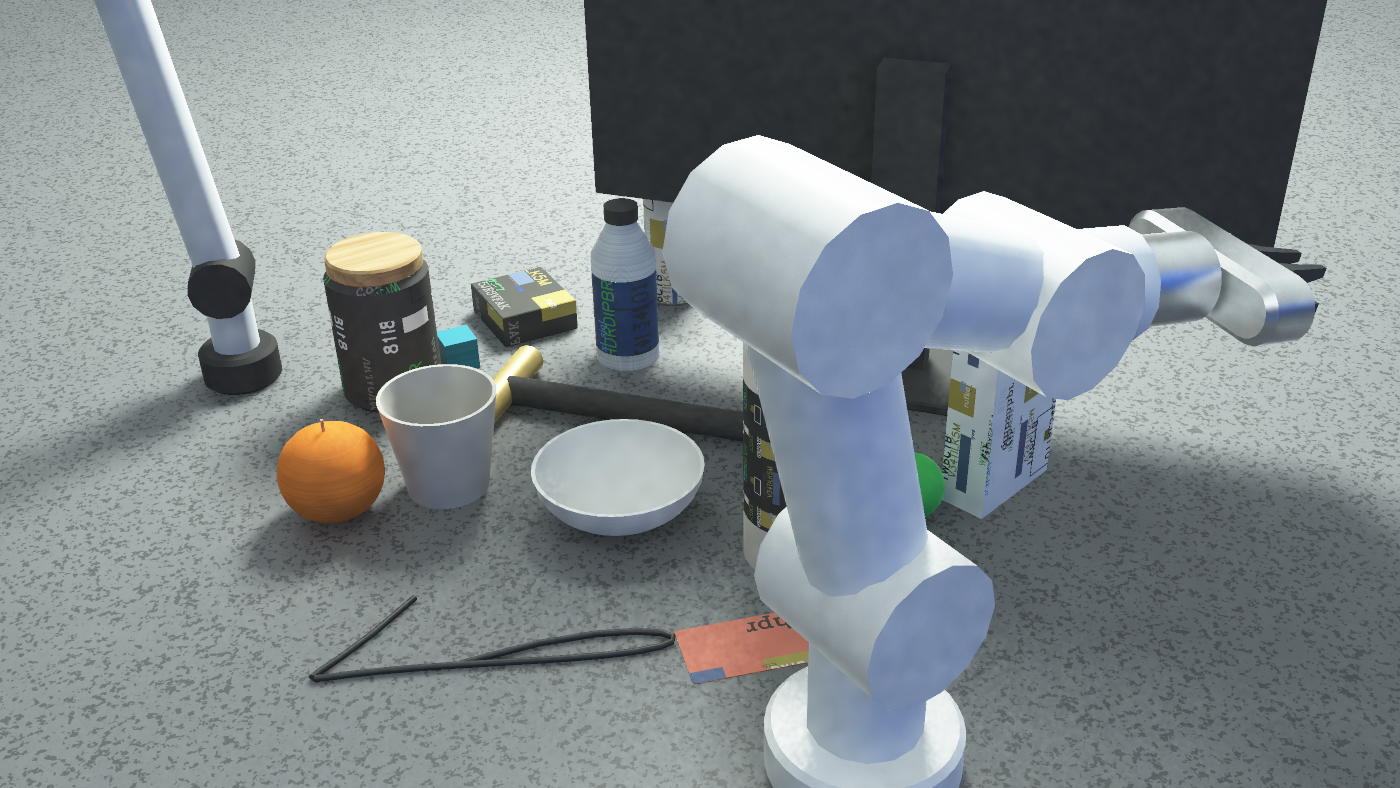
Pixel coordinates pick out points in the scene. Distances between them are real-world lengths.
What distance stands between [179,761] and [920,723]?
1.490 feet

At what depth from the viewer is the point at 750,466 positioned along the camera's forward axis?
96.7cm

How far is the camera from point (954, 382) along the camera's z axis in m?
1.020

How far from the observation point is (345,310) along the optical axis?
1.149 metres

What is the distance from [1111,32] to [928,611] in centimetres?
54.4

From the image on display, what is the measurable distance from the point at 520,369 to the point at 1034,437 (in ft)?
1.455

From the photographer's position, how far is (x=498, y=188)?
1.625 metres

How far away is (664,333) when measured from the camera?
131.6cm

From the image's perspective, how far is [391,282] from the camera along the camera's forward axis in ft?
3.742

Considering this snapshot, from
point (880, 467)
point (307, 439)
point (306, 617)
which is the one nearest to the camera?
point (880, 467)

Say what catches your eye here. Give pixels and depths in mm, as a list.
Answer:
- jar (379, 312): 1146 mm
- bottle (624, 290): 1215 mm

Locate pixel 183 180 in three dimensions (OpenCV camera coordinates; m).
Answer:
(-0.423, -0.175, 1.137)

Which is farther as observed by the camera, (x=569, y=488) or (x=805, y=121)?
(x=805, y=121)

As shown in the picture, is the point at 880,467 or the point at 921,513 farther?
the point at 921,513

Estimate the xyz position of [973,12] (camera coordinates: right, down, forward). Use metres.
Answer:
(0.214, -0.298, 1.083)

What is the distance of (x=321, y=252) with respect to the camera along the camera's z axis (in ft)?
4.867

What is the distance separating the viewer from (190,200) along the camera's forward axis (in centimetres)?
114.6

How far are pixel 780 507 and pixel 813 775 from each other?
0.221 metres
